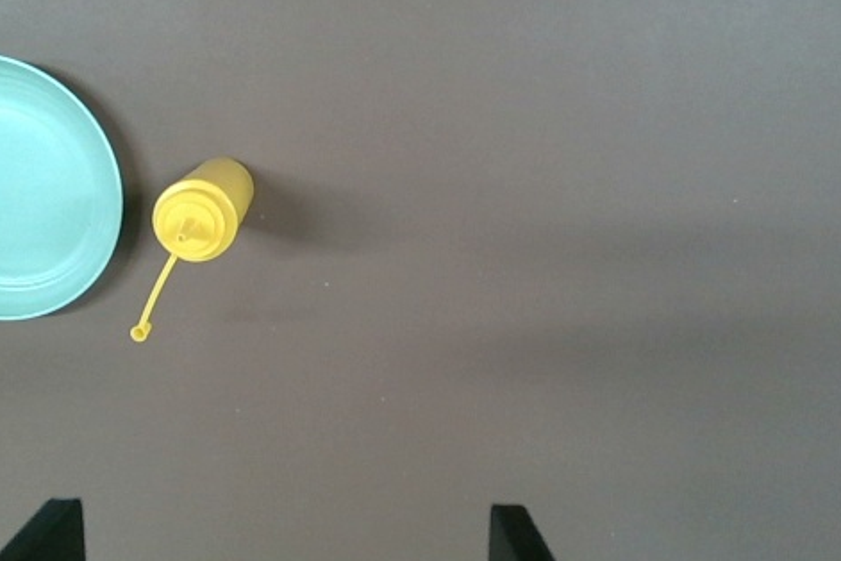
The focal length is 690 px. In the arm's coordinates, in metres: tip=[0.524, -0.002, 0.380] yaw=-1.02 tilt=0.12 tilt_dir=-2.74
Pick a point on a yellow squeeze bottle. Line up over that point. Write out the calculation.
Yellow squeeze bottle: pixel (197, 218)
Spot straight below the gripper: (328, 228)
Gap right in the picture ≈ -0.068 m
Gap up in the picture ≈ 0.034 m
Picture right, in the arm's axes = (cos(yaw), sin(yaw)) = (cos(-1.02), sin(-1.02)) = (0.523, -0.852)
Picture up, in the arm's axes = (-sin(yaw), cos(yaw)) = (0.852, 0.523)
Move = gap right * picture right + gap up * picture up = -0.068 * (0.523, -0.852) + 0.034 * (0.852, 0.523) = (-0.007, 0.076) m
New position = tip + move = (0.524, -0.002) + (-0.007, 0.076) = (0.517, 0.074) m
Length of the move = sqrt((-0.007)^2 + 0.076^2) = 0.076 m
Already lined up (within 0.02 m)? 0.076 >= 0.02, so no
